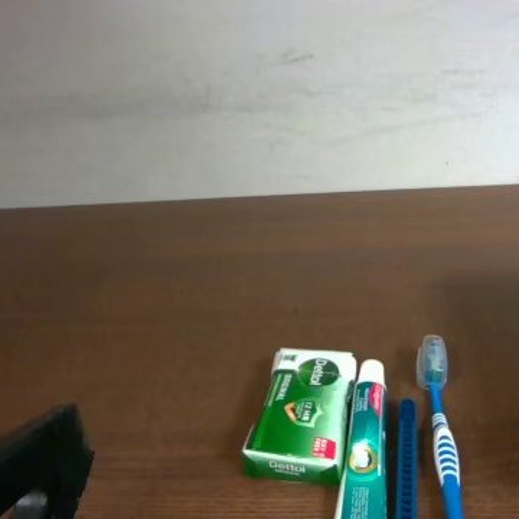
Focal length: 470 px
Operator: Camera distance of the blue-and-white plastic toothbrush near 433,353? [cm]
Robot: Looks like 32.5 cm.
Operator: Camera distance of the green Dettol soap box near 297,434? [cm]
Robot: Looks like 26.7 cm.
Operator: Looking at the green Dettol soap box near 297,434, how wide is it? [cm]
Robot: I'd put it at 4.9 cm.
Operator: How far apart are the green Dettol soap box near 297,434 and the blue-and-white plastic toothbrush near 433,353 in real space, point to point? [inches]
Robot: It comes to 4.5 in.
